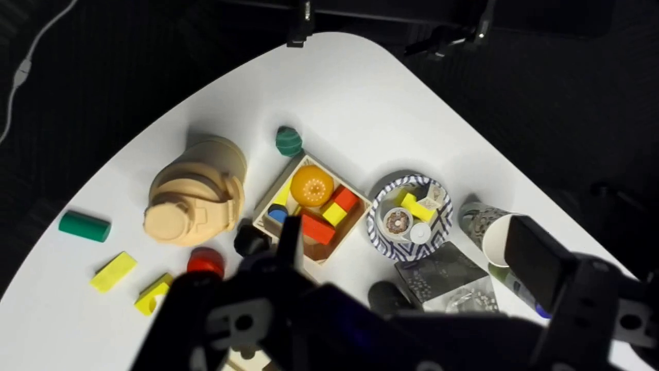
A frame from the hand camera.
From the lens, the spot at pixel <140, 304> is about 59.6 centimeters away.
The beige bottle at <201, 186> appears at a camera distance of 36.4 centimeters.
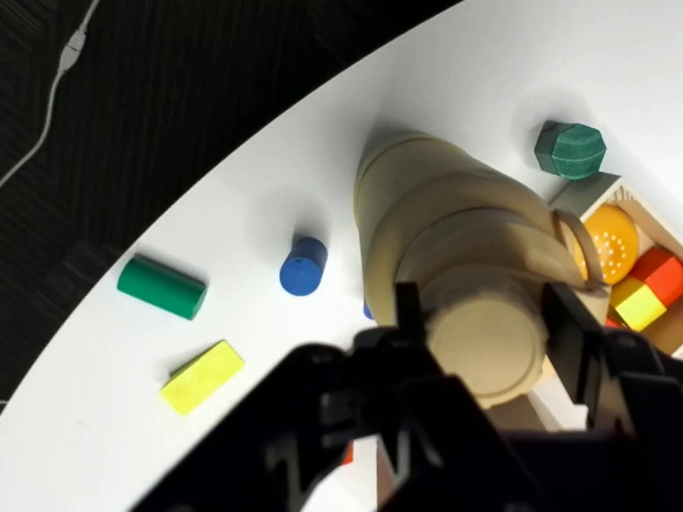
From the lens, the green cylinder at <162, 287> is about 41.6 centimeters away.
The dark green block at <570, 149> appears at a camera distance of 35.8 centimeters.
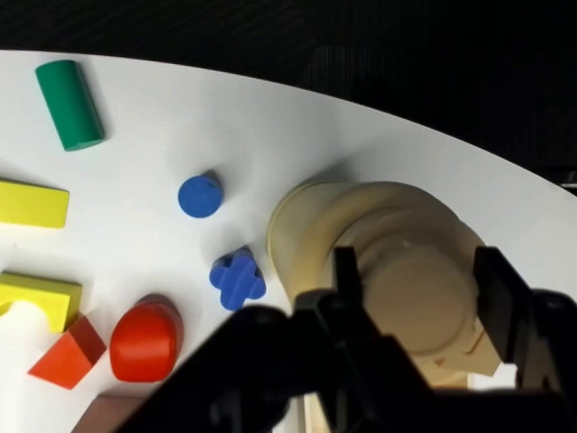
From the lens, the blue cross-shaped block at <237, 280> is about 37.6 centimeters away.
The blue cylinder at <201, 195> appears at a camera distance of 35.1 centimeters.
